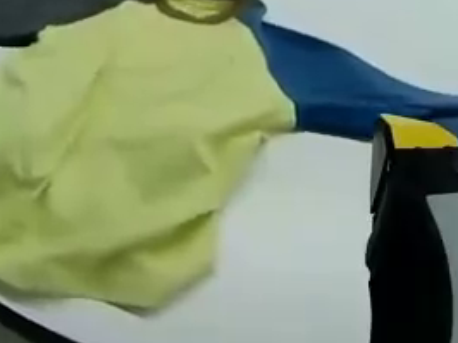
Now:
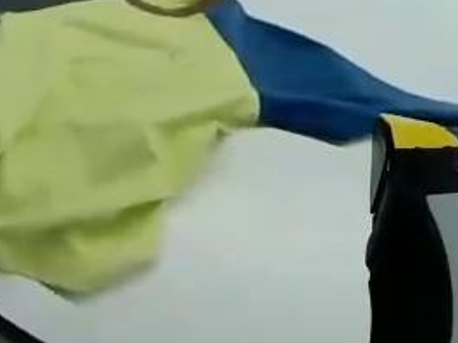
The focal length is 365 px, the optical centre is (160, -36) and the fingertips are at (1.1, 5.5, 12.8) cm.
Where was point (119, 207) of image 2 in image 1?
[176, 222]
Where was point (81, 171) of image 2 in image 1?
[132, 187]
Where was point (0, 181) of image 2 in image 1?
[49, 203]
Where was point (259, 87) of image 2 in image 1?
[288, 91]
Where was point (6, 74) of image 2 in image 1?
[44, 92]
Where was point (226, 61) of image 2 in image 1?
[260, 67]
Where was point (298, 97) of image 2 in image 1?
[326, 100]
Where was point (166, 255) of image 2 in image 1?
[220, 265]
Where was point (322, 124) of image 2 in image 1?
[353, 126]
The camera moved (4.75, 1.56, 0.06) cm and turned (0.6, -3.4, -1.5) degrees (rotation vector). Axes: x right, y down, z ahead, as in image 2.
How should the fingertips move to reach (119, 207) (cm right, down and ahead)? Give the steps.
In image 1: (176, 222)
Lens distortion: too large to triangulate
Estimated depth ≈ 19.9 cm
Right of the camera ≈ -2.6 cm
Down from the camera ≈ 15.9 cm
From the fingertips = (right, down, depth) − fingertips = (-2.6, 15.9, 19.9) − (1.1, 5.5, 12.8) = (-3.7, 10.4, 7.1) cm
Between the fingers? no
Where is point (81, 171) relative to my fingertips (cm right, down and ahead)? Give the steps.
In image 1: (132, 187)
Lens distortion: too large to triangulate
Estimated depth ≈ 23.8 cm
Right of the camera ≈ -5.9 cm
Down from the camera ≈ 15.5 cm
From the fingertips = (right, down, depth) − fingertips = (-5.9, 15.5, 23.8) − (1.1, 5.5, 12.8) = (-7.0, 10.0, 11.0) cm
Between the fingers? no
